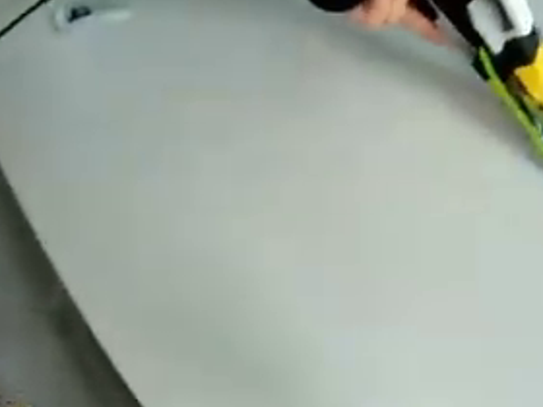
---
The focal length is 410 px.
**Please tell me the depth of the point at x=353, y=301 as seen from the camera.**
6.2 inches

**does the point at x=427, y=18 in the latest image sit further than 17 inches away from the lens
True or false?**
false

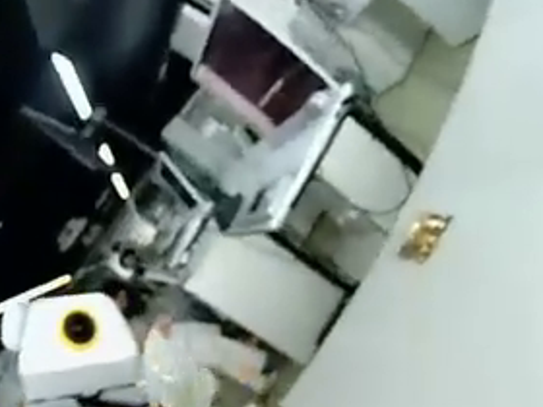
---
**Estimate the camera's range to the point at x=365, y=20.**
124.3 inches

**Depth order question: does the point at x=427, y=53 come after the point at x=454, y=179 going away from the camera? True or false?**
true

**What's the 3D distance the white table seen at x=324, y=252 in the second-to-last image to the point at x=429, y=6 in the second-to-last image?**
6.8 inches

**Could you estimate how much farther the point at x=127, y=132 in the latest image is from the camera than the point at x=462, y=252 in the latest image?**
44.4 inches

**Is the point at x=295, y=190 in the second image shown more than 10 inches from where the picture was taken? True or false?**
true

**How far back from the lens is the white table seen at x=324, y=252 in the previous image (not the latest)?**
6.7 inches

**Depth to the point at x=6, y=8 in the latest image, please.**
78.7 inches

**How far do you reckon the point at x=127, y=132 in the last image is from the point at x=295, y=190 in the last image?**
44.2 inches

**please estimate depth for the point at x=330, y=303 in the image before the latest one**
6.2 inches

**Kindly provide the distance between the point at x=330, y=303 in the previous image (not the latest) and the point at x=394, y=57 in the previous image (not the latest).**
7.9 inches

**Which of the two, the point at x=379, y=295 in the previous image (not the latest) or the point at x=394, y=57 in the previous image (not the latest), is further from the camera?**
the point at x=394, y=57 in the previous image (not the latest)

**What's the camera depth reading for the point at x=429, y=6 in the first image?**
8.9 inches

